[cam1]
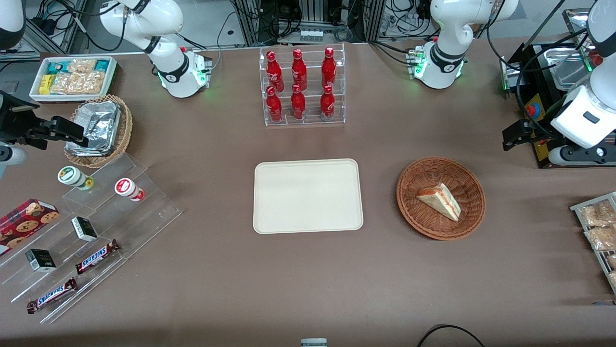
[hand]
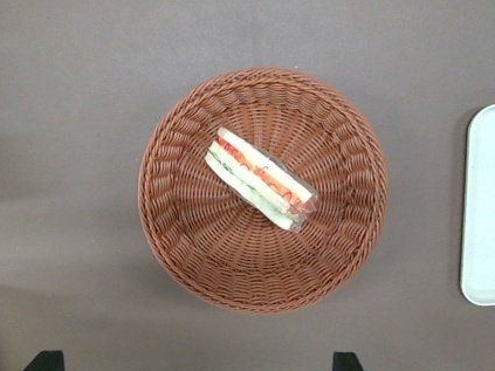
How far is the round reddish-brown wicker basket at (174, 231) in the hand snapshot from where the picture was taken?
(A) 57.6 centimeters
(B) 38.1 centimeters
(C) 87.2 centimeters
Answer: (A) 57.6 centimeters
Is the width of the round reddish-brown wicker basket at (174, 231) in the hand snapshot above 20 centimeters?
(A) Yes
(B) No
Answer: (A) Yes
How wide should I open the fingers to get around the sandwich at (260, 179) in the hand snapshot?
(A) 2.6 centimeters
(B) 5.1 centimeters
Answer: (B) 5.1 centimeters
